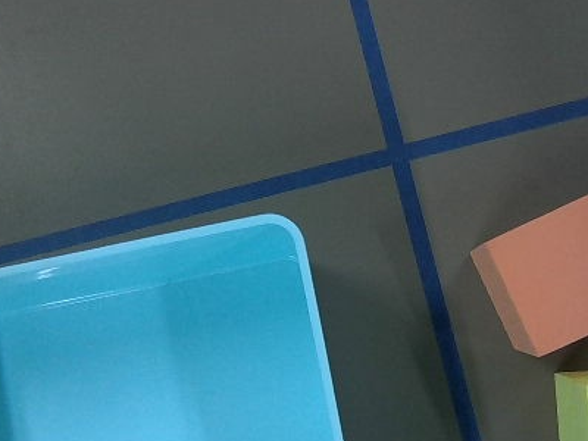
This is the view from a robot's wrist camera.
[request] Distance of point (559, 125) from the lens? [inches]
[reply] The depth is 15.0 inches.
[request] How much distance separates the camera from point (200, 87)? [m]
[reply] It's roughly 0.407 meters from the lens.
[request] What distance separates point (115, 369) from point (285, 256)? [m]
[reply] approx 0.116 meters
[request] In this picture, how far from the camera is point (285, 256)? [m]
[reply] Roughly 0.380 meters from the viewpoint.
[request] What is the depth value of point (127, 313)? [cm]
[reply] Estimated at 39.3 centimeters.
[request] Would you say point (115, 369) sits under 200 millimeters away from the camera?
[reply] Nope.
